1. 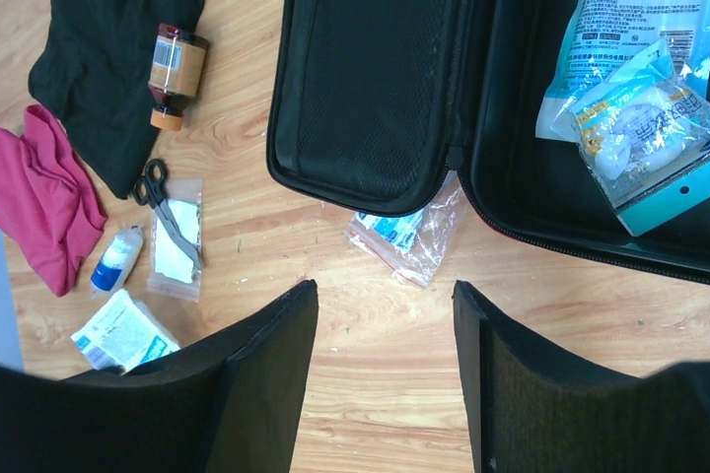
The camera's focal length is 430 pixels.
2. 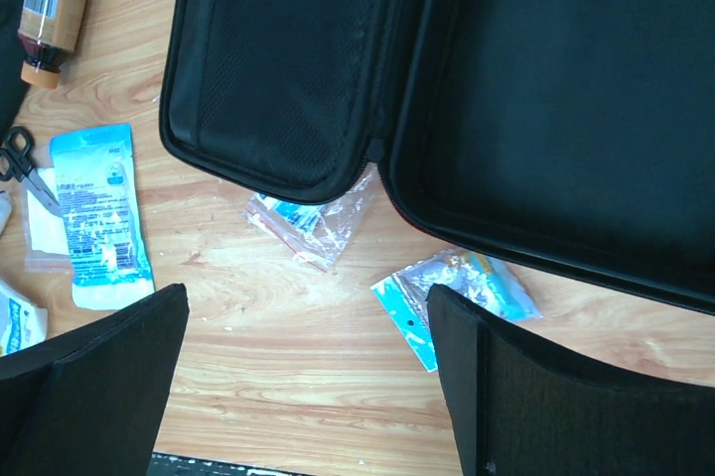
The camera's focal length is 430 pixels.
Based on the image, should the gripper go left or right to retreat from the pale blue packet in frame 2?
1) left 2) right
2) right
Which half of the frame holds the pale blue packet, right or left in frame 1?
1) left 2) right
2) right
